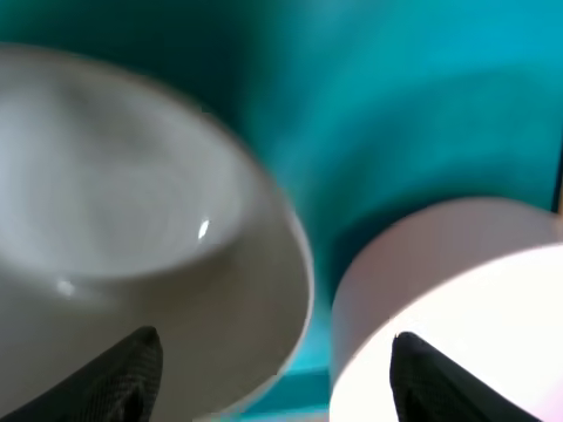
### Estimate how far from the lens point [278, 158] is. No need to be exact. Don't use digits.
thirteen centimetres

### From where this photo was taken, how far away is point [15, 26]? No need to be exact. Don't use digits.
ten centimetres

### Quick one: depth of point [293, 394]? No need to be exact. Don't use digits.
nineteen centimetres

